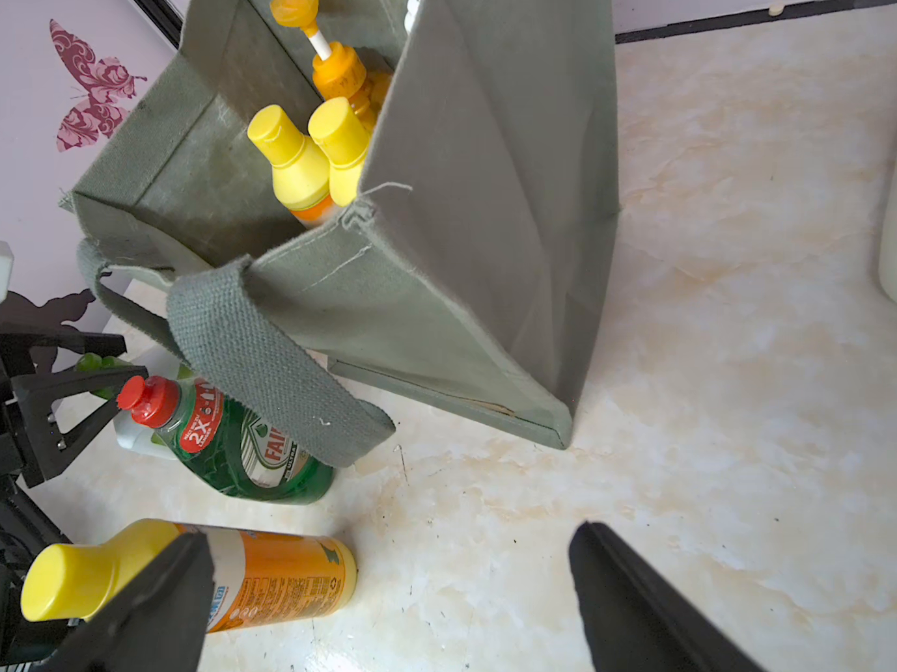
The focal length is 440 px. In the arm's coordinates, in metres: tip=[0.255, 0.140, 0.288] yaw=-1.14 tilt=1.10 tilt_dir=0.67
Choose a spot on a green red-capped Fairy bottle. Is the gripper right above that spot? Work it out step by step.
Green red-capped Fairy bottle: at (242, 449)
Where the gripper would land: (563, 596)
Error right in the image ≈ -0.202 m
Error up in the image ≈ 0.086 m
Image right, in the arm's axes = (cos(yaw), sin(yaw)) = (cos(-1.14), sin(-1.14)) = (0.418, -0.909)
Image up, in the arm's axes = (-sin(yaw), cos(yaw)) = (0.909, 0.418)
Move = error right × image right + error up × image up = -0.202 × (0.418, -0.909) + 0.086 × (0.909, 0.418) = (-0.006, 0.220) m
New position = tip + move = (0.255, 0.140) + (-0.006, 0.220) = (0.249, 0.360) m
Distance to move = √((-0.006)² + 0.220²) = 0.220 m
Lined up (within 0.02 m)? 0.220 ≥ 0.02, so no
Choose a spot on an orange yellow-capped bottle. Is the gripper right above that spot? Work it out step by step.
Orange yellow-capped bottle: at (256, 579)
Where the gripper would land: (563, 596)
Error right in the image ≈ -0.163 m
Error up in the image ≈ 0.005 m
Image right, in the arm's axes = (cos(yaw), sin(yaw)) = (cos(-1.14), sin(-1.14)) = (0.418, -0.909)
Image up, in the arm's axes = (-sin(yaw), cos(yaw)) = (0.909, 0.418)
Move = error right × image right + error up × image up = -0.163 × (0.418, -0.909) + 0.005 × (0.909, 0.418) = (-0.064, 0.150) m
New position = tip + move = (0.255, 0.140) + (-0.064, 0.150) = (0.191, 0.290) m
Distance to move = √((-0.064)² + 0.150²) = 0.163 m
Lined up (within 0.02 m)? 0.163 ≥ 0.02, so no
